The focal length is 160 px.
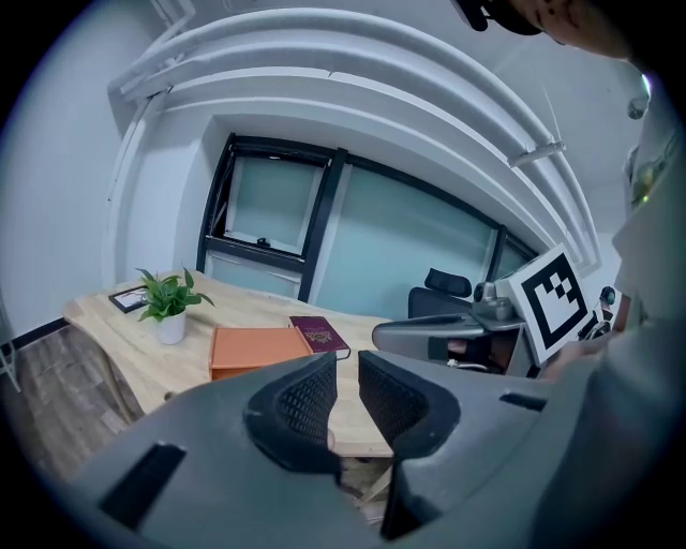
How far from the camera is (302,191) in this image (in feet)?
3.879

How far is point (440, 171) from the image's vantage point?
2.954ft

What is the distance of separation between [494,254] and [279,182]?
210.8cm

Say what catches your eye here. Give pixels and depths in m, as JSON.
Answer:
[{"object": "box", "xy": [258, 347], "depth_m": 0.355}]

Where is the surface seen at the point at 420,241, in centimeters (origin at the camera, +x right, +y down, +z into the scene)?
(63.1, -26.9, 125.4)

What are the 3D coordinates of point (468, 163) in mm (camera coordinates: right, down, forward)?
(870, -775, 833)

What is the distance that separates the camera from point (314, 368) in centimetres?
8.5

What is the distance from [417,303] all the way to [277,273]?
1038mm

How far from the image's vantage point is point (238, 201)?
1167 millimetres

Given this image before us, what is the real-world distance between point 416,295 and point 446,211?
0.822 m

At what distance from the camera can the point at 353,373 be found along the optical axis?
17.85 inches

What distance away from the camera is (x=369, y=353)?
10.3 cm

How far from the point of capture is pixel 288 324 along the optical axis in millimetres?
603

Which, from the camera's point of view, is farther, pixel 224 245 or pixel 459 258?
pixel 459 258

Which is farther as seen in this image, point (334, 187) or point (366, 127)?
point (334, 187)

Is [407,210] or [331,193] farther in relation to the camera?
[407,210]

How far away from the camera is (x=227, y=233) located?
1.225 metres

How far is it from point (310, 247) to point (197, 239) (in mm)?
904
